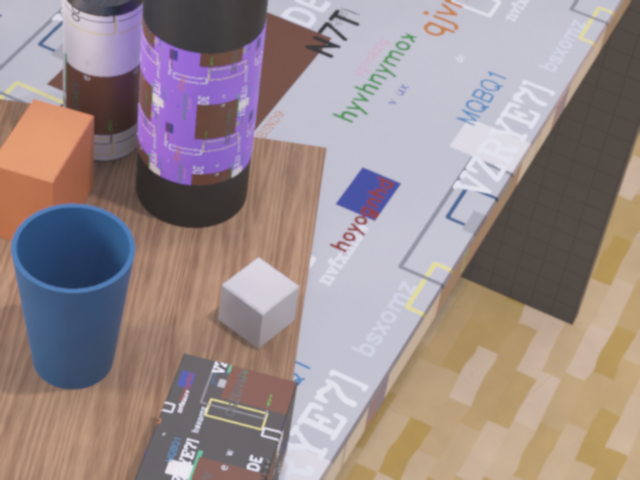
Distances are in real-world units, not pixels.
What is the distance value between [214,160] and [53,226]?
0.437 feet

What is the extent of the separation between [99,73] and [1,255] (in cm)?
13.3

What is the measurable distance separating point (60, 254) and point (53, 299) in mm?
65

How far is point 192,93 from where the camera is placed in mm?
1003

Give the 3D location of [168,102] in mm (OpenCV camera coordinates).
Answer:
(-94, -85, 1014)

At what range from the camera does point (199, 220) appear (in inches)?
42.62

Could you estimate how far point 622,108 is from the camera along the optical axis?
174.6 centimetres

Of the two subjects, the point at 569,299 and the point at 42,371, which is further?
the point at 569,299

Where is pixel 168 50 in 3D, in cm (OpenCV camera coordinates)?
(-9.1, -11.4, 98.5)

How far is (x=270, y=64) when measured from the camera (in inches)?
47.83

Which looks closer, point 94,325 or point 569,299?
point 94,325

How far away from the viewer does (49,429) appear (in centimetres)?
96.1

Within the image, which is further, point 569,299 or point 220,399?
point 569,299

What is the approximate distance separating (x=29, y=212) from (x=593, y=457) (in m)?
0.983

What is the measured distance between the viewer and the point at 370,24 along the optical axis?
1.261 metres

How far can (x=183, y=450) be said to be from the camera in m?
0.882

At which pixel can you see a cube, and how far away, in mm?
(258, 302), 1002 mm

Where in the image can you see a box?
[45,163]

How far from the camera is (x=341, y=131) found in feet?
3.846
